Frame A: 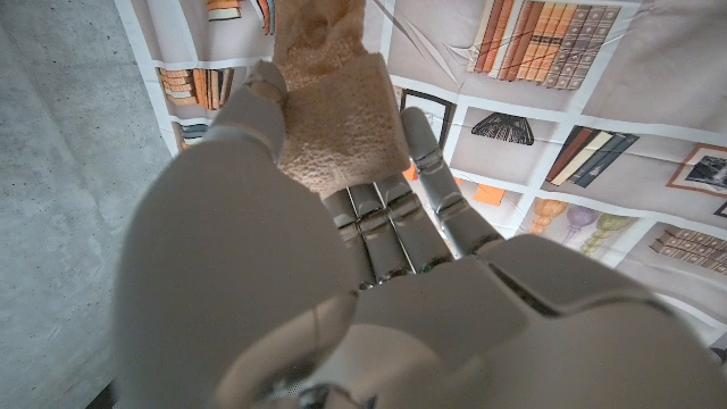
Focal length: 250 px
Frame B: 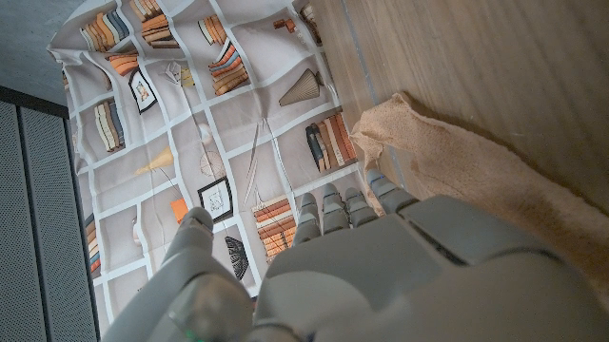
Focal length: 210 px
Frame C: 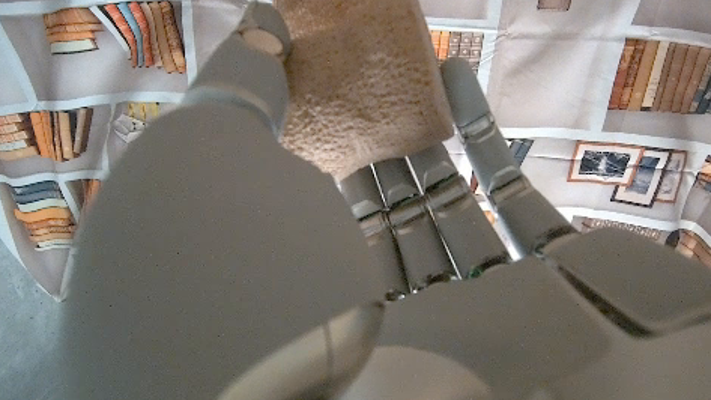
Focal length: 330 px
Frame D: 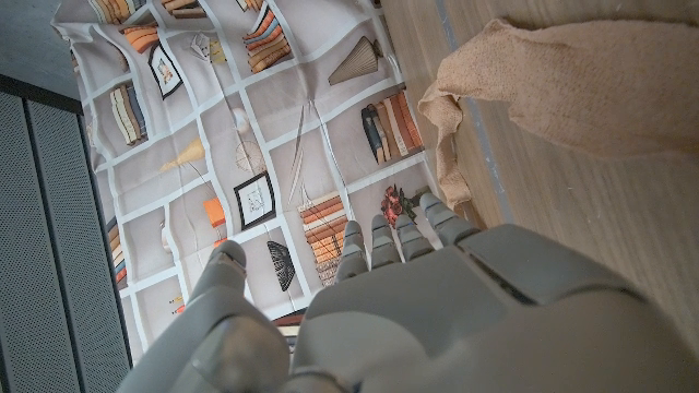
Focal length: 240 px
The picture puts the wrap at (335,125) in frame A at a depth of 0.115 metres.
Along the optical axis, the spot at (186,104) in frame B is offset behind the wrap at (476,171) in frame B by 0.478 metres.
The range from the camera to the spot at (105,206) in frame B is 0.654 metres.
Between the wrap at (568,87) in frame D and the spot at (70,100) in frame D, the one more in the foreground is the wrap at (568,87) in frame D.
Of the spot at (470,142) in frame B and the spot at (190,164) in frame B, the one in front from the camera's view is the spot at (470,142) in frame B.
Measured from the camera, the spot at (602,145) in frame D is 0.112 metres away.
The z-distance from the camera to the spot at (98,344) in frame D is 1.071 metres.
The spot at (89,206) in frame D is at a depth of 1.206 metres.
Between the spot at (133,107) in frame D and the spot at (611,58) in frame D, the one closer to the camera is the spot at (611,58) in frame D.
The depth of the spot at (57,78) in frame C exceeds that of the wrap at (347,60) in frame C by 0.563 metres.
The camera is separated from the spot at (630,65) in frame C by 0.508 metres.
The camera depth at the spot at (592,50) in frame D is 0.124 metres.
